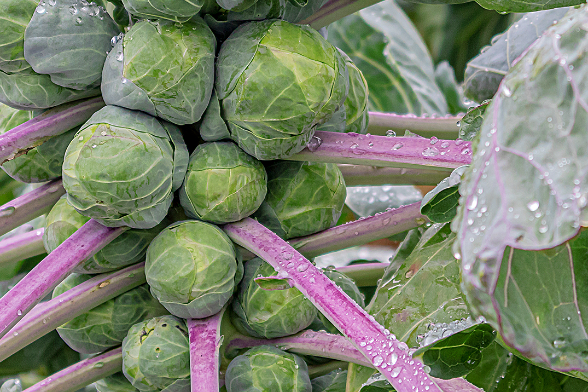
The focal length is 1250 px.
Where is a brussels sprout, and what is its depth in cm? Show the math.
Position in the image: (278, 86)
Endpoints: (256, 156), (296, 26)
Span in pixels = sqrt((296 - 256)^2 + (156 - 26)^2) = 136 px
Actual span ≈ 4.6 cm
Distance = focal length * actual span / span in pixels = 1250 * 4.6 / 136 = 42.3 cm
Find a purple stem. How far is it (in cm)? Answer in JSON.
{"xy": [338, 310], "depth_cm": 40.9}
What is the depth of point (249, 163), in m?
0.435
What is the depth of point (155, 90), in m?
0.413
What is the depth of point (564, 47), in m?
0.342
